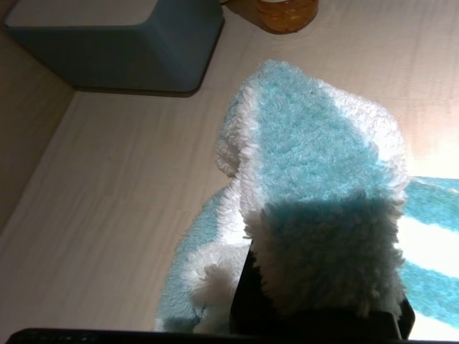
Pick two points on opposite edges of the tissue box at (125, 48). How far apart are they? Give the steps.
Real size ≈ 18.1 cm
Opposite edges: (24, 48), (214, 48)
Size in pixels = 214 − 24 = 190 px
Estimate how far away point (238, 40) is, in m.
0.333
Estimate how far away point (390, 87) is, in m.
0.274
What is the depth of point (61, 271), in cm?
27.1
